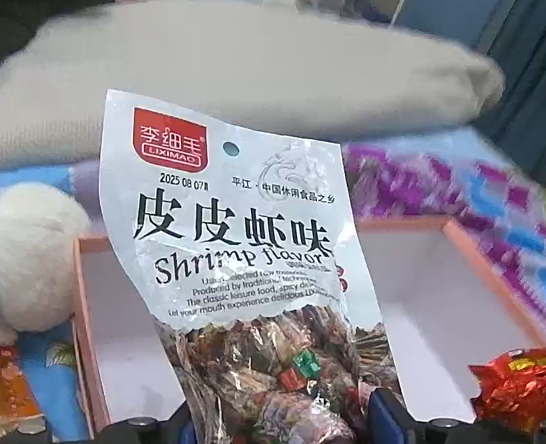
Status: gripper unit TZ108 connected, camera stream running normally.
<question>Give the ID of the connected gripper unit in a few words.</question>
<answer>Gripper unit TZ108</answer>
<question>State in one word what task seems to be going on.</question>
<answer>Grasping</answer>
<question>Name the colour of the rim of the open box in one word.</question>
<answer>Pink</answer>
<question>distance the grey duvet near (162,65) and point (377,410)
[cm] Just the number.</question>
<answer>61.8</answer>
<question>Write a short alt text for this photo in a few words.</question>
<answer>Gripper holding a snack packet above a box</answer>
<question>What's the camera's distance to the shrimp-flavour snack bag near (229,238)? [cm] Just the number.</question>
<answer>17.4</answer>
